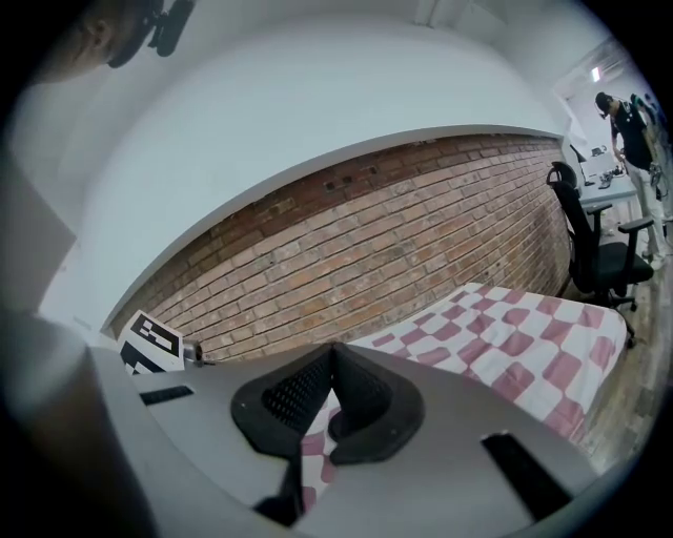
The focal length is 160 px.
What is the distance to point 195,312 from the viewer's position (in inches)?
23.96

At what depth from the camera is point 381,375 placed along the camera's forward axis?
61 mm

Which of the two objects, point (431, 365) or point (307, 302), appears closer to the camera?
point (431, 365)

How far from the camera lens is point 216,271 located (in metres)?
0.603

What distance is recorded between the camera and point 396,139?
1.614 feet

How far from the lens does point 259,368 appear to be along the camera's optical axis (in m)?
0.063

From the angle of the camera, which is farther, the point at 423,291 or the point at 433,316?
the point at 423,291

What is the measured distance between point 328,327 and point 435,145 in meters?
0.980

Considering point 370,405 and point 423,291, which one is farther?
point 423,291

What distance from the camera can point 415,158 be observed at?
59.4 centimetres

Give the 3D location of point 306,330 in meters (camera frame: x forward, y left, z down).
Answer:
(0.614, 0.126, 0.258)

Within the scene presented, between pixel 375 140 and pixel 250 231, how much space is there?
592mm

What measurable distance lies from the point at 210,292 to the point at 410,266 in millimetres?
875

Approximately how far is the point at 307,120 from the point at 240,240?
531 millimetres

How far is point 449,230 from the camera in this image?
0.606 meters

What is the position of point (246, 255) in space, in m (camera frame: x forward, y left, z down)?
(0.602, 0.374, -0.045)

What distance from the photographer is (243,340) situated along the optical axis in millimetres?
614

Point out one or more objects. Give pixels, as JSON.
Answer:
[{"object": "cloth", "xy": [527, 348]}]
